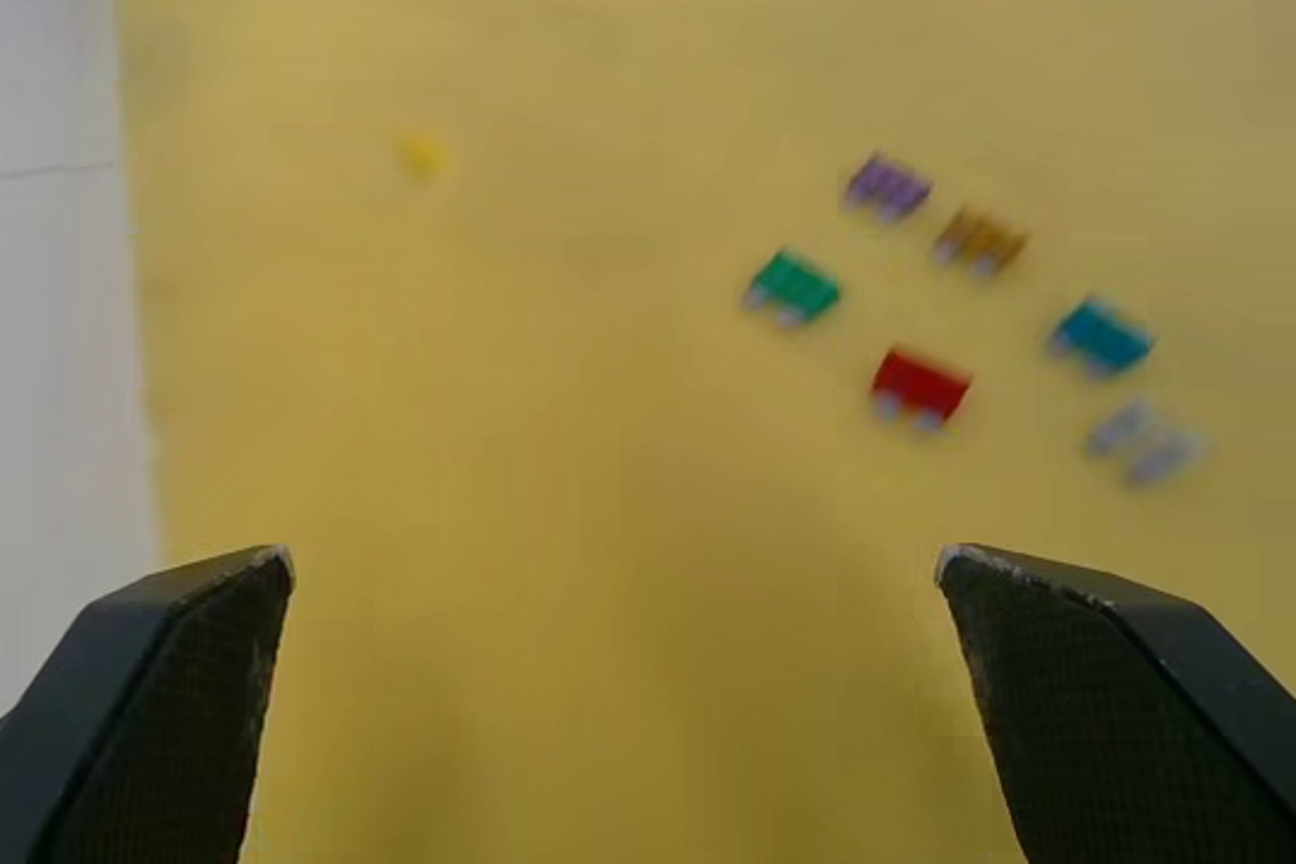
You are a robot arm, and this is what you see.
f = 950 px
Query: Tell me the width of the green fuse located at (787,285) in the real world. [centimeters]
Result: Around 1.8 centimeters across.
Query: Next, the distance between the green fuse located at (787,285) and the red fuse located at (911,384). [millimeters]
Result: My estimate is 39 millimeters.
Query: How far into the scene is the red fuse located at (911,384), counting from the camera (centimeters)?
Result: Looks like 20.4 centimeters.
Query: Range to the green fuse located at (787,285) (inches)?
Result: Its depth is about 8.8 inches.
